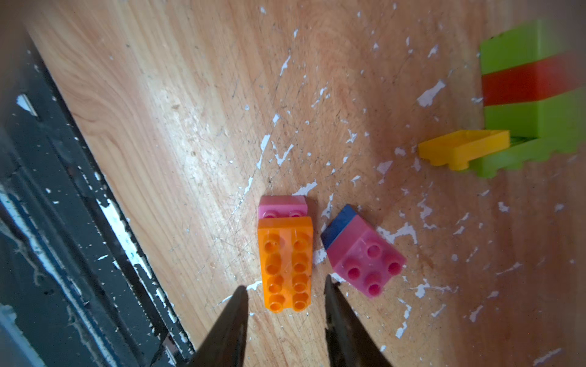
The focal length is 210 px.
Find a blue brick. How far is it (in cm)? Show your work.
Location: (346, 214)
Edge pixels: (323, 242), (352, 208)
Apparent size = √((352 − 323)² + (242 − 208)²) = 45 px
Actual size ≈ 3.1 cm
Depth = focal length × actual size / apparent size = 210 × 3.1 / 45 = 14.5 cm
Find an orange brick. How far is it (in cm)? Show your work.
Location: (285, 235)
Edge pixels: (284, 217), (288, 308)
Apparent size = √((288 − 284)² + (308 − 217)²) = 91 px
Actual size ≈ 5.3 cm
Depth = focal length × actual size / apparent size = 210 × 5.3 / 91 = 12.2 cm
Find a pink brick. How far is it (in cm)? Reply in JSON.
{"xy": [367, 261], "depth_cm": 11.8}
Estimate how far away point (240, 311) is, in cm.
7.7
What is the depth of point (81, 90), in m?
0.13
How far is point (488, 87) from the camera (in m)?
0.13
